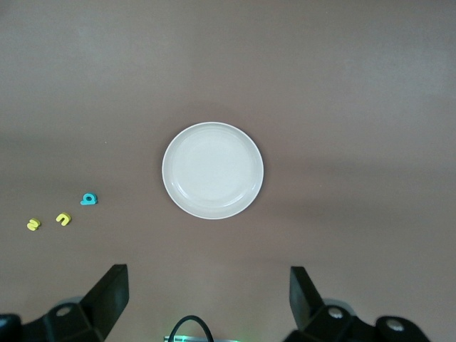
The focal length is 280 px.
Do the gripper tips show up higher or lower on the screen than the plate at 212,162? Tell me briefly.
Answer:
In the image, the gripper tips appear lower than the plate at 212,162.
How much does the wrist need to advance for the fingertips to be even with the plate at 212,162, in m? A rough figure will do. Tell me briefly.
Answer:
The gripper's remaining advance to be level with the plate at 212,162 is 0.40m.
